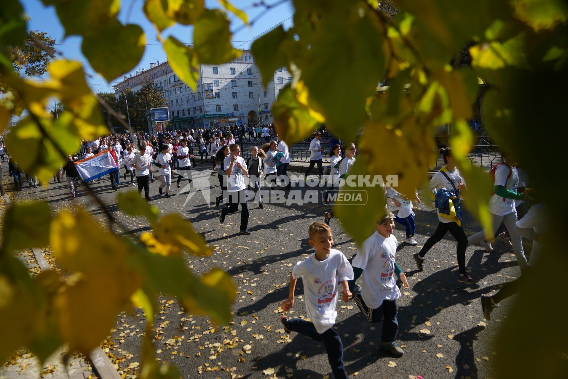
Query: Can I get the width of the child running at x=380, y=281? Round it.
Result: 53 centimeters
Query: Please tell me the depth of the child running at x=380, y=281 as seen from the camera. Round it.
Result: 438 centimeters
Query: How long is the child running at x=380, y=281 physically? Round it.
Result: 130 centimeters
